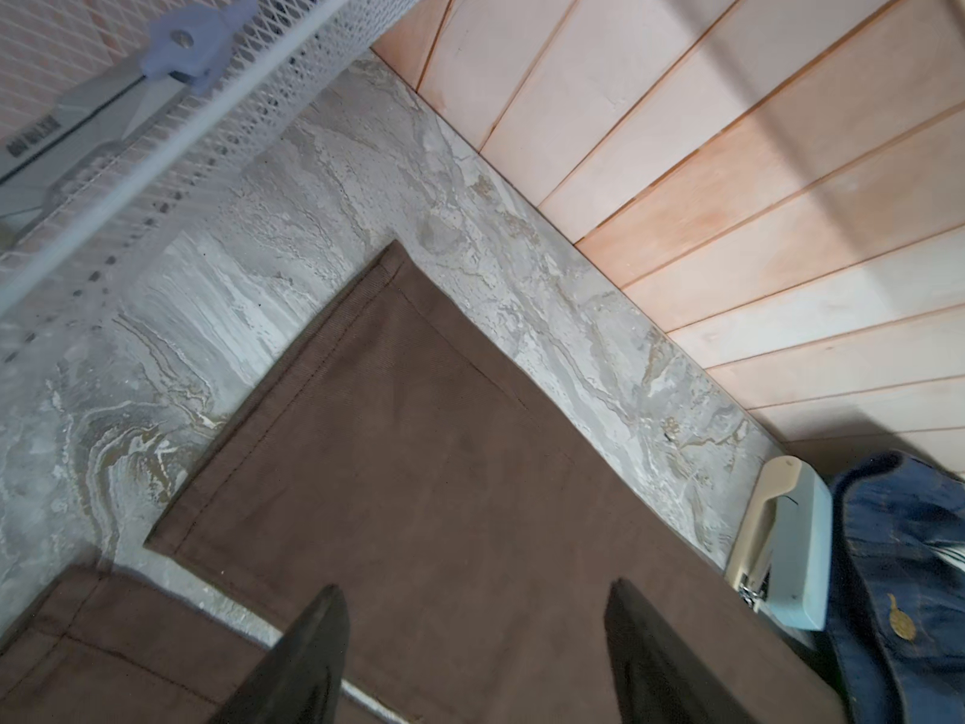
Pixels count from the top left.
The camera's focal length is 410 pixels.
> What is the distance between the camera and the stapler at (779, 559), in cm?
35.7
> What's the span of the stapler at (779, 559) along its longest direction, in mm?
148
